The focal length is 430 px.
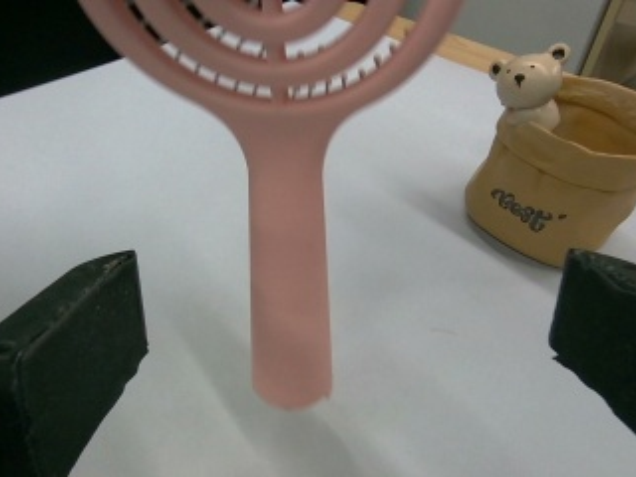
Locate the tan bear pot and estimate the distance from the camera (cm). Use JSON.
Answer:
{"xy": [571, 189], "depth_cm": 20.5}

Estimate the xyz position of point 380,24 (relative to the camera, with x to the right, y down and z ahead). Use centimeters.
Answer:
(1.2, -4.1, 8.3)

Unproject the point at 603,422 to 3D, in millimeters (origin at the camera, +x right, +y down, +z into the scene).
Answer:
(121, 78, 184)

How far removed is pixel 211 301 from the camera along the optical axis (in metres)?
0.237

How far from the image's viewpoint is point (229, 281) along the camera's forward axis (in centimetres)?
24.6

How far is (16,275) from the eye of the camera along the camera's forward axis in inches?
10.03

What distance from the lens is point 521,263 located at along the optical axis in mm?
247

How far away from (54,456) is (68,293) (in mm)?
25

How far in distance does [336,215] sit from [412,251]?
0.178 ft

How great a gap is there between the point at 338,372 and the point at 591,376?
13.3 cm

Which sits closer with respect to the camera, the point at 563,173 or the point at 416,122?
the point at 563,173

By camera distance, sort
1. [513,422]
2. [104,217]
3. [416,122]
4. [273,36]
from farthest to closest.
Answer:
[416,122] → [104,217] → [513,422] → [273,36]

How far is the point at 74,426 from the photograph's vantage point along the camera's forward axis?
0.067 metres

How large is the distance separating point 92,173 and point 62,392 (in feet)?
0.983

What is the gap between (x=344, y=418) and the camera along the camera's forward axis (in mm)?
189

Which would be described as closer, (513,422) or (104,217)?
(513,422)

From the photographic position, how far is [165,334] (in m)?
0.222

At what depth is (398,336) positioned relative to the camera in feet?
0.711
